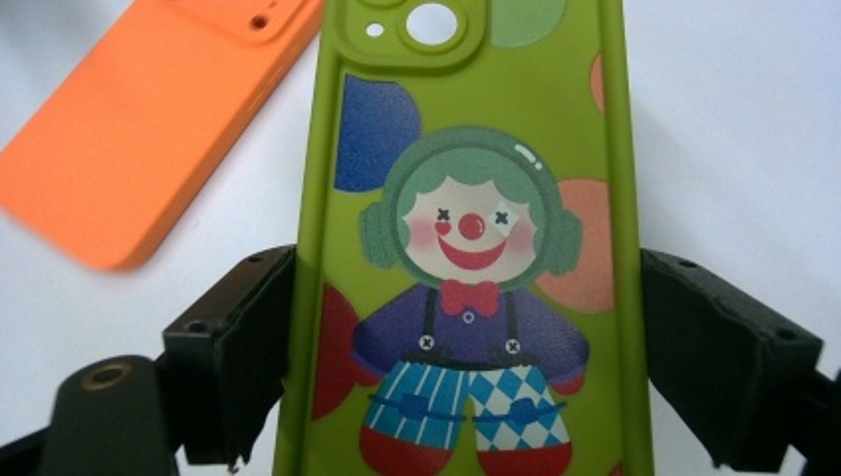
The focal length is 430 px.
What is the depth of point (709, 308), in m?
0.065
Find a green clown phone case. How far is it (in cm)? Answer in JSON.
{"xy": [469, 344], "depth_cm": 7.8}
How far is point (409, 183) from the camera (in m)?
0.085
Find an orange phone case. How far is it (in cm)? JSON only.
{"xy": [110, 161], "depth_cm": 17.1}
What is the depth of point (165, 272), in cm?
17.0
